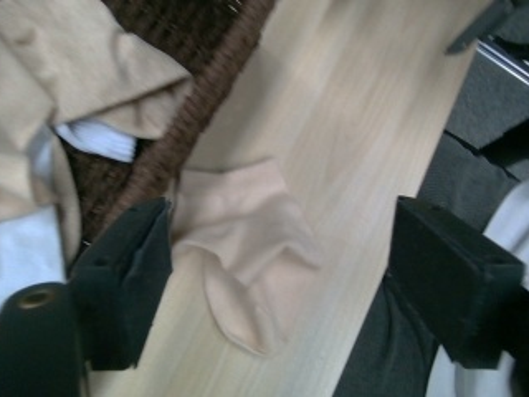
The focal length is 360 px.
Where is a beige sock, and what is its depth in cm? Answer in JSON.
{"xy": [243, 240], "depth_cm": 24.9}
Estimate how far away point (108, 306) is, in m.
0.067
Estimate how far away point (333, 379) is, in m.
0.250
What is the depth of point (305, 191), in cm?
26.4
